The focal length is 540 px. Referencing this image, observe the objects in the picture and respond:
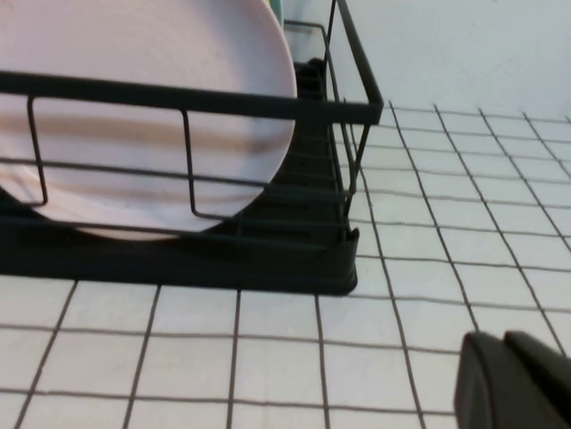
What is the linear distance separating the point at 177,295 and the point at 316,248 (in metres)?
0.09

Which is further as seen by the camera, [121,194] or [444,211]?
[444,211]

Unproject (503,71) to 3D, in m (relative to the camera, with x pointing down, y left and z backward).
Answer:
(-0.159, -0.238, -0.576)

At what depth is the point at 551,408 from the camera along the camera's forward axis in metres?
0.08

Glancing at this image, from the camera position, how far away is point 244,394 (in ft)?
0.95

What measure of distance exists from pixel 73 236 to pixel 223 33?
157 mm

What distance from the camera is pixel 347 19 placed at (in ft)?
1.28

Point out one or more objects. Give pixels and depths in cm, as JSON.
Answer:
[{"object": "pink plate", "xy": [138, 54], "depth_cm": 33.3}]

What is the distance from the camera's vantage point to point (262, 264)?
1.131 feet

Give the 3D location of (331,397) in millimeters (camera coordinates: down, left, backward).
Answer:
(96, -29, -295)

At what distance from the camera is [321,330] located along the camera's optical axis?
1.084 feet

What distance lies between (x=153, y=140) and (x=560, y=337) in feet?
0.96

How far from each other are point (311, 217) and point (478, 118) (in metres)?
0.30

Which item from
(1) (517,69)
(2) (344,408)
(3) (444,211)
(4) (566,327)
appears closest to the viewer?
(2) (344,408)

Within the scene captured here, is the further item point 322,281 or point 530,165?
point 530,165

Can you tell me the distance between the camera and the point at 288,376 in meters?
0.30

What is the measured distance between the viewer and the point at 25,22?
12.25 inches

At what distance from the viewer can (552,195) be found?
490 millimetres
